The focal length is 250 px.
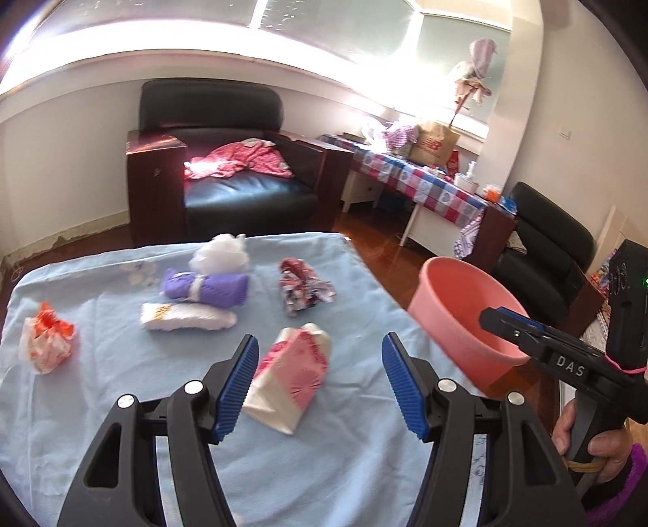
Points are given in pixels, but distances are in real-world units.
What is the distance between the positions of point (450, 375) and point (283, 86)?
62.97 inches

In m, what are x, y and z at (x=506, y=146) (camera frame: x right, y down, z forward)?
(1.330, -0.931, 1.242)

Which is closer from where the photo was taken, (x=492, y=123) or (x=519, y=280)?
(x=519, y=280)

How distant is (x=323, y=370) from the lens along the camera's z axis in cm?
20.2

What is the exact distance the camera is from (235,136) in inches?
40.53

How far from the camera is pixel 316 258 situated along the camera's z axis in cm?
35.0

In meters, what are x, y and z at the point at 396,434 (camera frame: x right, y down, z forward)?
(0.064, 0.135, 0.175)

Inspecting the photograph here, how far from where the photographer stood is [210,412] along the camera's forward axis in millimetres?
61

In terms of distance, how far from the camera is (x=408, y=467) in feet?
0.491

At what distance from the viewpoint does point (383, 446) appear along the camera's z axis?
6.48 inches

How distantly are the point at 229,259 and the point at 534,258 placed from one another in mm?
1726

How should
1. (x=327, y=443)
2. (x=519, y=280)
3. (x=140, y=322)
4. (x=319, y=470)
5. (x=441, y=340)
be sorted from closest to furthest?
1. (x=319, y=470)
2. (x=327, y=443)
3. (x=140, y=322)
4. (x=441, y=340)
5. (x=519, y=280)

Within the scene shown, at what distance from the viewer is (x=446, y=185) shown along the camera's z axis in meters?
1.214

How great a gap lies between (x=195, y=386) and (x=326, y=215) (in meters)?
1.097

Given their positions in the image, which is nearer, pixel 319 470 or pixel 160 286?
pixel 319 470

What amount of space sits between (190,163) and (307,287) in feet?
3.060

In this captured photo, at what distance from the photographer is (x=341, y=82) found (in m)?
1.371

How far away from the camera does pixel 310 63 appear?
45.86 inches

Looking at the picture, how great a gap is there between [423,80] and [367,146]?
1.003 metres

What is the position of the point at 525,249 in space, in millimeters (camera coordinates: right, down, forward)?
(1249, -163, 1148)

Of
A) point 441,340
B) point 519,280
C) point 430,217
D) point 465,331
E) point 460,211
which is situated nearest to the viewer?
point 465,331

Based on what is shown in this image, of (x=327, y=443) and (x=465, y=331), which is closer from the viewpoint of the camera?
(x=327, y=443)

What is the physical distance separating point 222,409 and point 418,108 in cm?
242.0
